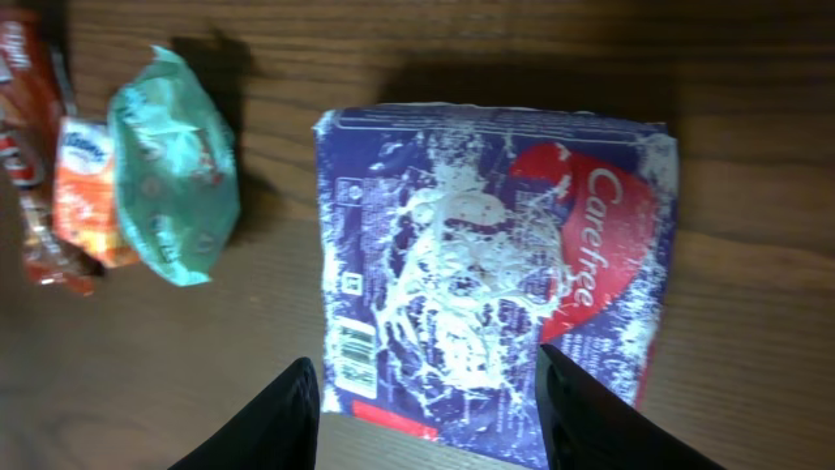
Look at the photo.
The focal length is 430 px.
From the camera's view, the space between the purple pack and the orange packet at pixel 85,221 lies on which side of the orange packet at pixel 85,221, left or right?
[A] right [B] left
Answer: [A]
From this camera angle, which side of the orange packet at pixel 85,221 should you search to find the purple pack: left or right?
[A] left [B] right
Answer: [B]
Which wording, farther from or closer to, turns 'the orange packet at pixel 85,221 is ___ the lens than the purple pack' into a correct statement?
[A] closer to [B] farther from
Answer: [B]
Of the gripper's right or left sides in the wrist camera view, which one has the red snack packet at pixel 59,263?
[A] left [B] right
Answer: [A]
